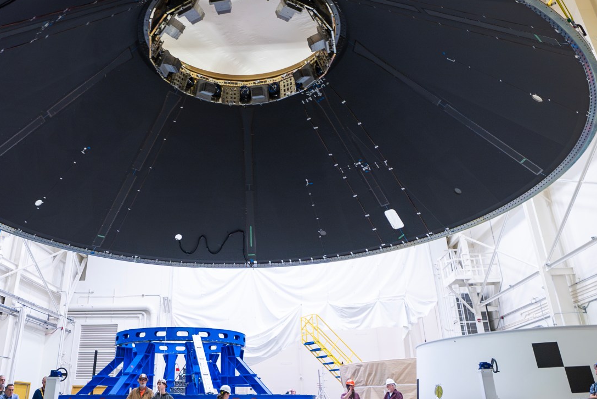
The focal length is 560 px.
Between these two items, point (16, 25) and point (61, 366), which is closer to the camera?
point (16, 25)

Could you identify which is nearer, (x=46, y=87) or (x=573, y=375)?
(x=46, y=87)

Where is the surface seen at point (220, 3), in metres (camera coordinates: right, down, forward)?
(-0.32, -0.80, 2.23)

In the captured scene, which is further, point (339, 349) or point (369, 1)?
point (339, 349)

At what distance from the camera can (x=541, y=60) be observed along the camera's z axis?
2.23 meters

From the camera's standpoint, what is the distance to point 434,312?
2224 centimetres

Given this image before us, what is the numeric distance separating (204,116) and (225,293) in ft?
69.4

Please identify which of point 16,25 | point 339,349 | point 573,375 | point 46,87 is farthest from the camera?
point 339,349

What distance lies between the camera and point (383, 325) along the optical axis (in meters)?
21.9

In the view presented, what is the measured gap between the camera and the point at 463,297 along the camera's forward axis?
22.9m

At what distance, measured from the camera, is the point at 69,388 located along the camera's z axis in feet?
77.1

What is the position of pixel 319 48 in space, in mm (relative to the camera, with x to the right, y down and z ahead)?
(92, -690, 2534)

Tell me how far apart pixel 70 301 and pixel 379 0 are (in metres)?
24.8

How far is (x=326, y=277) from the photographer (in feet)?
75.5

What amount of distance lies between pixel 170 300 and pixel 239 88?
2213 centimetres

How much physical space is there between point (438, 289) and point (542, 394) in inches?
583

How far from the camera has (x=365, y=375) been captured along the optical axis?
20.1 metres

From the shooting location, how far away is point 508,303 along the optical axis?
21.8m

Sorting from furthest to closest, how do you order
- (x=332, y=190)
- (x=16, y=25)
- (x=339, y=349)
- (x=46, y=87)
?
(x=339, y=349), (x=332, y=190), (x=46, y=87), (x=16, y=25)

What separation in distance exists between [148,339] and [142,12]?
8.28 m

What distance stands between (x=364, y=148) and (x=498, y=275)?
20827 mm

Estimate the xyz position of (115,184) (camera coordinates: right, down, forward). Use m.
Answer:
(-0.92, -0.07, 2.75)

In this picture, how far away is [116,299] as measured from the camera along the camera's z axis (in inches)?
953
